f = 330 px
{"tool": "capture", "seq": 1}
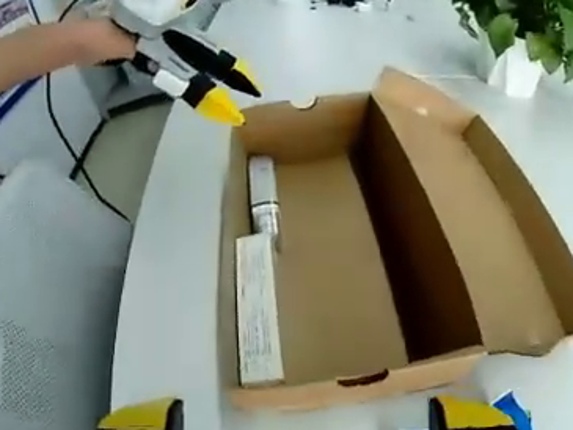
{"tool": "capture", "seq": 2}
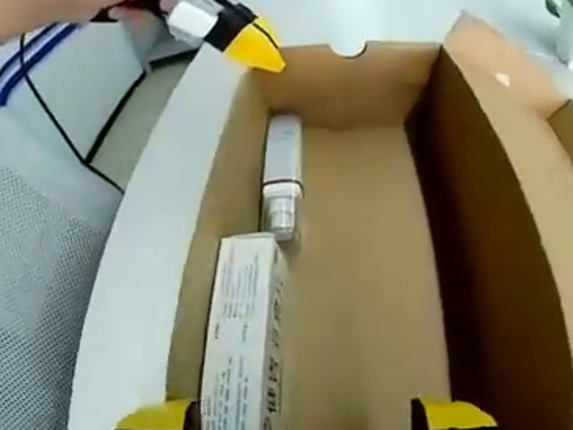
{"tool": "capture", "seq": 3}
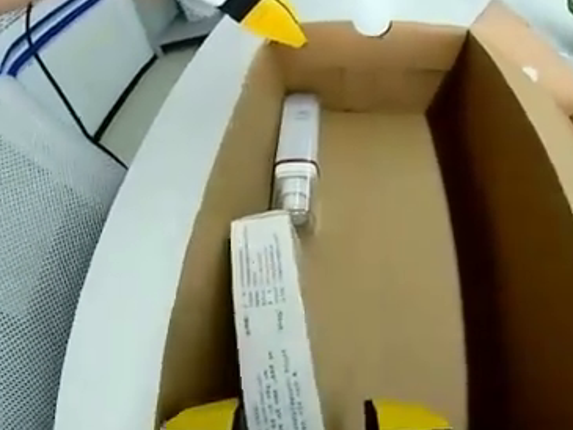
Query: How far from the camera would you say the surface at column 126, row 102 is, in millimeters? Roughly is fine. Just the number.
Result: 1883
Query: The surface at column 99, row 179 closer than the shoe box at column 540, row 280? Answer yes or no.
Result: no
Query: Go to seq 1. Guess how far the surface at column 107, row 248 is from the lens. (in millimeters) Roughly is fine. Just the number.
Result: 346
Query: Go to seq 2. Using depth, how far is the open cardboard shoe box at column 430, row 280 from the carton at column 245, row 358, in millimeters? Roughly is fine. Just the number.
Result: 133
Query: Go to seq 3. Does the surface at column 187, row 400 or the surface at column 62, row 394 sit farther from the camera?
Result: surface at column 62, row 394
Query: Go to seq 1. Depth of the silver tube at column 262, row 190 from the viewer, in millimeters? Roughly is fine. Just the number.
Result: 343
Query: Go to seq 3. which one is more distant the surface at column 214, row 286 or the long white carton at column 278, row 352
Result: surface at column 214, row 286
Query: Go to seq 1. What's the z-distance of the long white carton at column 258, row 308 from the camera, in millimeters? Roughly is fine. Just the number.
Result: 218
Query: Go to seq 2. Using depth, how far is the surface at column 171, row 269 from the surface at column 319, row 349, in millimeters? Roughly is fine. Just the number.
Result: 128
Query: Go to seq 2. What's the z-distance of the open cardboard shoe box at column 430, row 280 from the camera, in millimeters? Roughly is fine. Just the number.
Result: 198
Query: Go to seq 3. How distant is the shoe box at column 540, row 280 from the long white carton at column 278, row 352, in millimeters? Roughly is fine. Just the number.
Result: 122
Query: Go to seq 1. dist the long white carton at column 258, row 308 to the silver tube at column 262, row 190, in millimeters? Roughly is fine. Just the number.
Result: 153
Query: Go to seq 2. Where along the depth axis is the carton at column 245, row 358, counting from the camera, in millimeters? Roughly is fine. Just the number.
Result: 129
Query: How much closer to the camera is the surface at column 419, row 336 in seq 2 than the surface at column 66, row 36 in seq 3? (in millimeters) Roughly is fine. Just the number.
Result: 1101
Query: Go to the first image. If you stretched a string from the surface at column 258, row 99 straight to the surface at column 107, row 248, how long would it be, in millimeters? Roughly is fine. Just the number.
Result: 347
